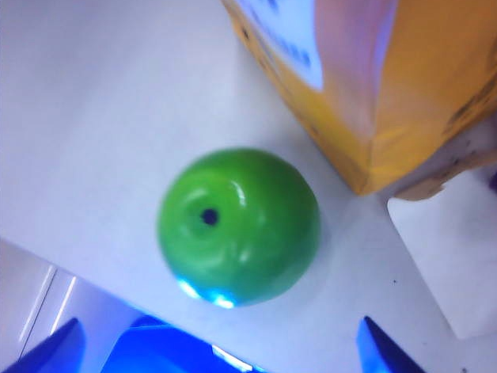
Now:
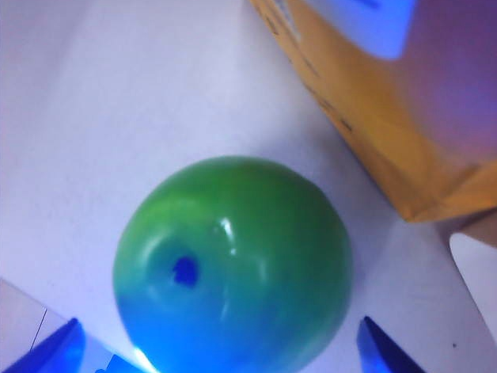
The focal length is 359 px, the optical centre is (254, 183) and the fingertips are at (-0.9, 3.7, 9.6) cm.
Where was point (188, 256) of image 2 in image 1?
[211, 207]
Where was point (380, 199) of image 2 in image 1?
[340, 183]
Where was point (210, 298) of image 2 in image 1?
[226, 233]
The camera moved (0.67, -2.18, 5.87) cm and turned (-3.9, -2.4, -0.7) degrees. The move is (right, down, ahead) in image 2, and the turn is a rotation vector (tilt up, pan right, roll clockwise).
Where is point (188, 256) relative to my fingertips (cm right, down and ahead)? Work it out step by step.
In image 1: (211, 207)
Lens distortion: small
Corrected for the turn = (211, 207) rotated by (3.9, 2.4, 0.7) degrees = (226, 182)
Disparity in y = 182 - 256 = -74 px
Pixels from centre = 182 - 183 = -1 px
Depth = (focal length × move down - pixels from centre × move ahead) / disparity = (359 × (-2.18) - (-1) × 5.87) / (-74) = (-782.62 - (-5.87)) / (-74) = -776.75 / (-74) = 10.5 cm
Right of the camera = (x - centre x) × depth / focal length = (188 - 254) × 10.5 / 359 = -1.9 cm
Down from the camera = (y - centre y) × depth / focal length = (256 - 183) × 10.5 / 359 = 2.1 cm
Offset = (right, down, depth) - fingertips = (-1.9, 2.1, 10.5) - (-0.9, 3.7, 9.6) = (-1.0, -1.6, 0.9) cm
Is that point where the fingertips would close? no
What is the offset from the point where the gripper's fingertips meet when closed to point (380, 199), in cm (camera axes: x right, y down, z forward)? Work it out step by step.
In image 1: (340, 183)
Lens distortion: small
Corrected for the turn = (340, 183) rotated by (3.9, 2.4, 0.7) degrees = (356, 160)
Disparity in y = 160 - 199 = -39 px
Pixels from centre = 160 - 183 = -23 px
Depth = (focal length × move down - pixels from centre × move ahead) / disparity = (359 × (-2.18) - (-23) × 5.87) / (-39) = (-782.62 - (-135.01)) / (-39) = -647.61 / (-39) = 16.6 cm
Right of the camera = (x - centre x) × depth / focal length = (380 - 254) × 16.6 / 359 = 5.8 cm
Down from the camera = (y - centre y) × depth / focal length = (199 - 183) × 16.6 / 359 = 0.7 cm
Offset = (right, down, depth) - fingertips = (5.8, 0.7, 16.6) - (-0.9, 3.7, 9.6) = (6.7, -3.0, 7.0) cm
Is that point where the fingertips would close? no
